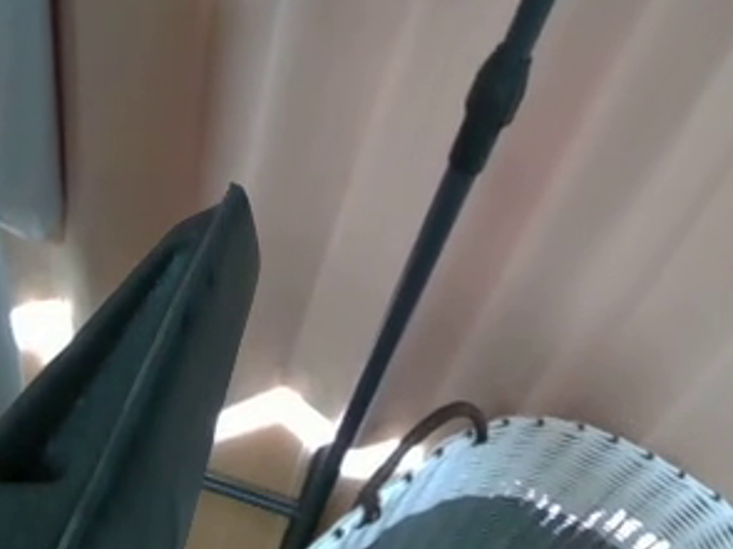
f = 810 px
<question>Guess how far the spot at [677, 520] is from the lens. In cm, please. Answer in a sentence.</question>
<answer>Seen from the camera, the spot at [677, 520] lies at a depth of 74.6cm.</answer>
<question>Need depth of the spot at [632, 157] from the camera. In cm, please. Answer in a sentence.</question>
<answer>Measured from the camera, the spot at [632, 157] is 69.2cm away.</answer>
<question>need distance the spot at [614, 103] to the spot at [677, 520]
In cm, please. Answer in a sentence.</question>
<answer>The Euclidean distance from the spot at [614, 103] to the spot at [677, 520] measures 40.4cm.</answer>
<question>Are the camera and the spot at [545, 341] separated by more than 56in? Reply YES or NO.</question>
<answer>NO</answer>
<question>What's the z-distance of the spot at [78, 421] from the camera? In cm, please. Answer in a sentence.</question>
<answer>Measured from the camera, the spot at [78, 421] is 11.3cm away.</answer>
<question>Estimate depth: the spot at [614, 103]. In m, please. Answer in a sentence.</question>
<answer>The spot at [614, 103] lies at roughly 0.654m from the camera.</answer>
